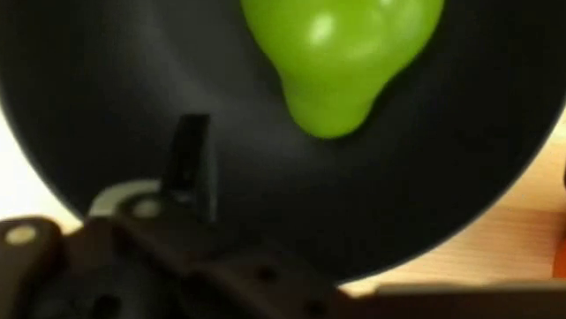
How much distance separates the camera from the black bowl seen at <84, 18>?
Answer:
I'd estimate 20.7 cm.
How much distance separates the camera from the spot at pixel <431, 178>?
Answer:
I'd estimate 23.2 cm.
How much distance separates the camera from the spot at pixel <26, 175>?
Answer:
I'd estimate 26.5 cm.
